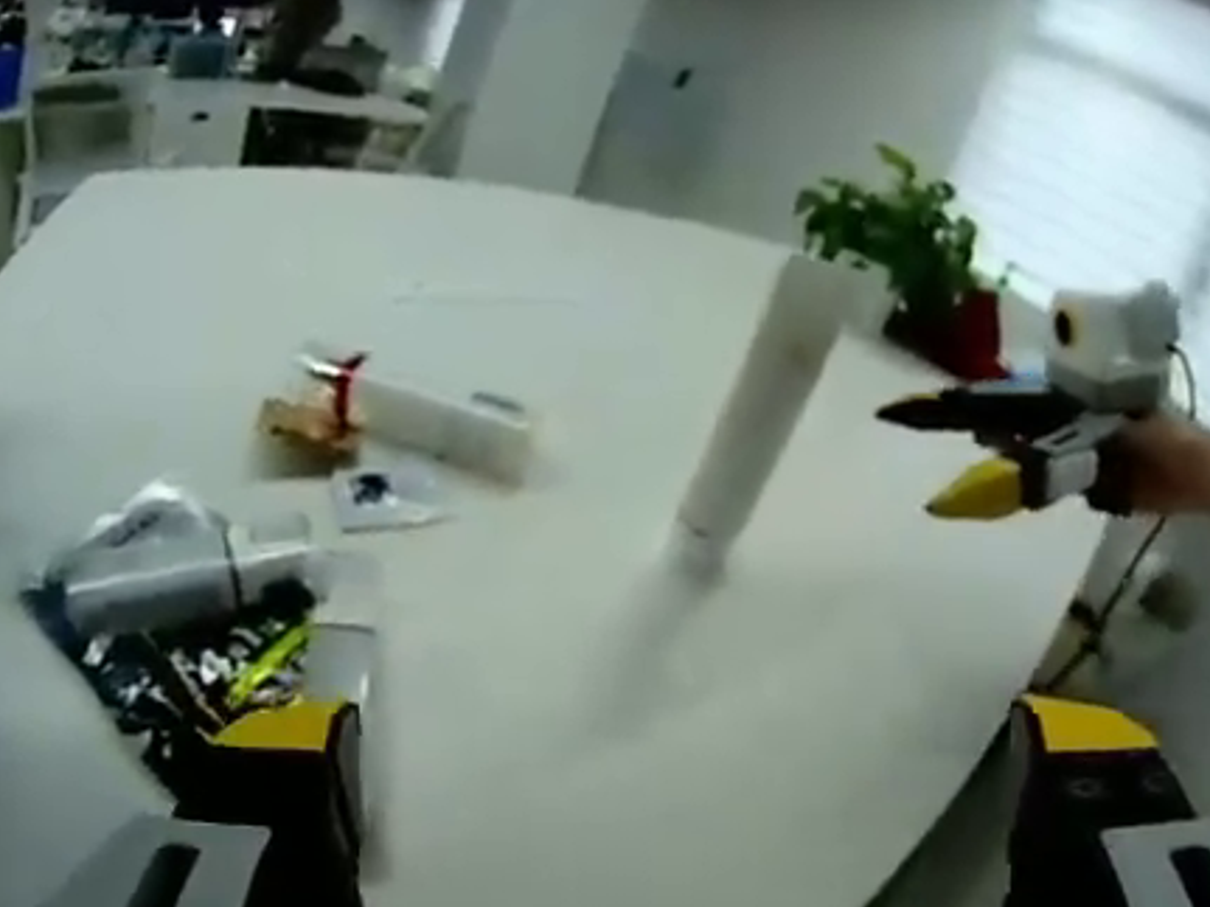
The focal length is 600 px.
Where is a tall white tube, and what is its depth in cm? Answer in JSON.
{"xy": [821, 296], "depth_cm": 27.3}
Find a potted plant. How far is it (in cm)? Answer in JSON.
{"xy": [902, 231], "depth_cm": 98.8}
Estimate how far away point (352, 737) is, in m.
0.086
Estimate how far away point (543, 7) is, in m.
2.240
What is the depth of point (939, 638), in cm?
36.7
